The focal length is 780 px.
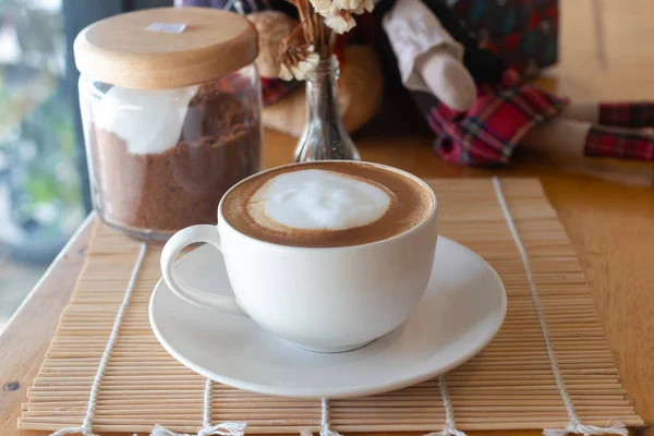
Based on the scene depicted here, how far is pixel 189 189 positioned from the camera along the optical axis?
0.68 metres

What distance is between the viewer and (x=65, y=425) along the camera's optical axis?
0.48m

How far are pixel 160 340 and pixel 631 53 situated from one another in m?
1.01

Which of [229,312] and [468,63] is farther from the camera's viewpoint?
[468,63]

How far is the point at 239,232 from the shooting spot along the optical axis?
48 centimetres

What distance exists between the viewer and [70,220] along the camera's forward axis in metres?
1.45

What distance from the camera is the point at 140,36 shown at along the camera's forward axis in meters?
0.66

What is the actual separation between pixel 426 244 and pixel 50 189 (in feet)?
3.60

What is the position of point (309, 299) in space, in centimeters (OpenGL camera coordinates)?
(-1, -5, -46)

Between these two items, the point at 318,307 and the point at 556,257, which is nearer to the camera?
the point at 318,307

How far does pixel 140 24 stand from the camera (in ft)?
2.28

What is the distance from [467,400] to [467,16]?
65 centimetres

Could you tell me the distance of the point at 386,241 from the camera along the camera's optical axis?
0.46 metres

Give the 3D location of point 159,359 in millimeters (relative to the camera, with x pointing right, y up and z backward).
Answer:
(-117, -99, -545)

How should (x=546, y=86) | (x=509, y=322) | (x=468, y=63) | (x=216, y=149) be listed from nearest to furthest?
(x=509, y=322), (x=216, y=149), (x=468, y=63), (x=546, y=86)

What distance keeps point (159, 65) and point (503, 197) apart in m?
0.37

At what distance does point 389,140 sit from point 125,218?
1.23 ft

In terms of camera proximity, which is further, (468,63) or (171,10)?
(468,63)

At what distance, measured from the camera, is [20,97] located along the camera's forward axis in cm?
139

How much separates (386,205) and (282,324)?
10 centimetres

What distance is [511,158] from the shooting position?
2.97ft

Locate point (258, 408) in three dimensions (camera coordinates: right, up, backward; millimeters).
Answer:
(-43, -119, -487)

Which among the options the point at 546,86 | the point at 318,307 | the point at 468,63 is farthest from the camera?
the point at 546,86
